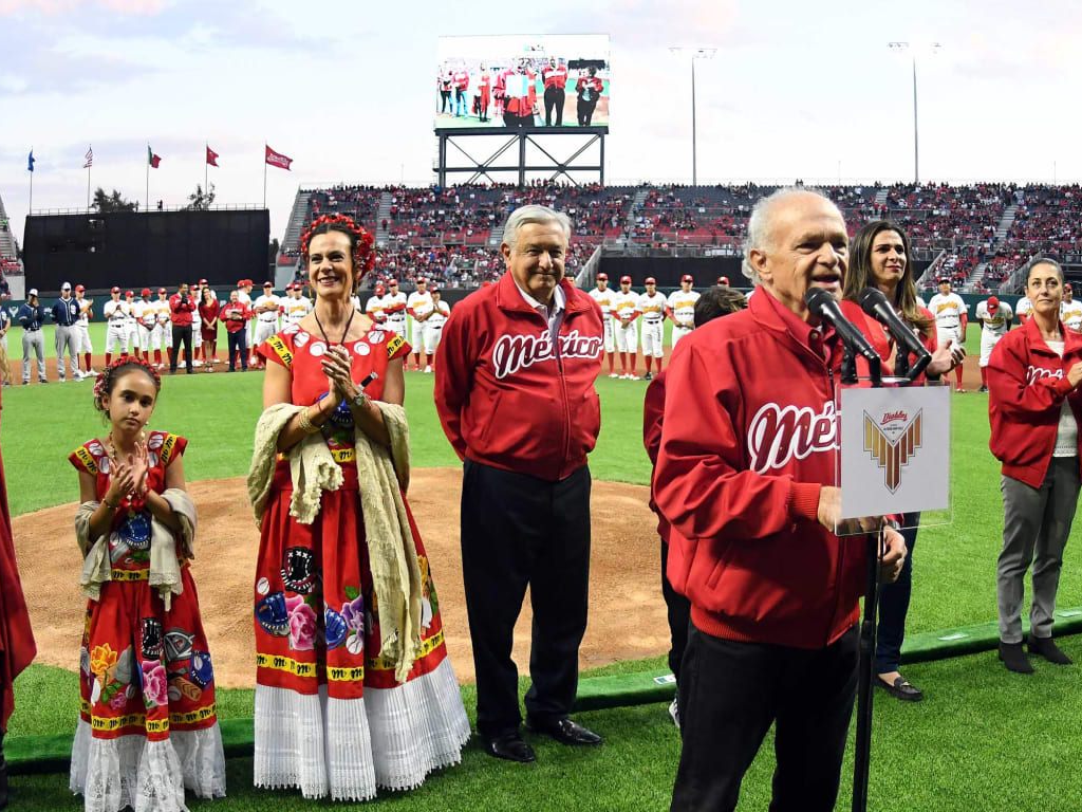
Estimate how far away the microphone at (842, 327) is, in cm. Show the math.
Edge pixels: (809, 289), (868, 360)
Actual span across the view ≈ 19.4 cm
Span in the image = √((868 - 809)² + (360 - 289)²) = 92 px
Focal length ≈ 1120 px
Depth = focal length · actual span / span in the image = 1120 · 19.4 / 92 = 236.2 cm
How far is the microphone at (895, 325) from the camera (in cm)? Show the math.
Edge pixels: (866, 289), (925, 368)
Actual span across the view ≈ 21.0 cm
Span in the image = √((925 - 866)² + (368 - 289)²) = 99 px
Depth = focal length · actual span / span in the image = 1120 · 21.0 / 99 = 237.6 cm
